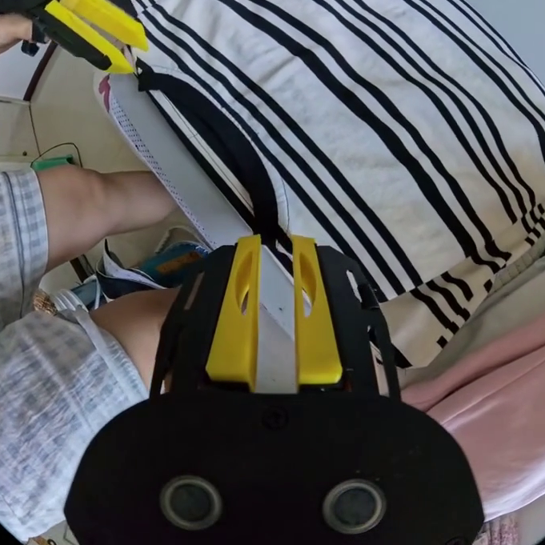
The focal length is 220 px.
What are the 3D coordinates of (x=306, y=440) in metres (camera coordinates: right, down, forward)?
(0.008, 0.040, 0.045)

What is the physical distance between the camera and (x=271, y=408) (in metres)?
0.05

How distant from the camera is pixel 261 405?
0.170ft

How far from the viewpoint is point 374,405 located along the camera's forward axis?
5.0 cm

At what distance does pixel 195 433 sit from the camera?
0.05 metres

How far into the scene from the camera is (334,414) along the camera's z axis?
0.162 ft

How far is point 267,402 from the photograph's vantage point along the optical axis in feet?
0.17

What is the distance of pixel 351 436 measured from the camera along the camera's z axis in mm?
45

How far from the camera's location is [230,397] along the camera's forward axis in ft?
0.17

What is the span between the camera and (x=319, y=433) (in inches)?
1.81

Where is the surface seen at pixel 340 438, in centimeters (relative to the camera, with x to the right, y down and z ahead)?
(1.6, 4.0, 4.5)
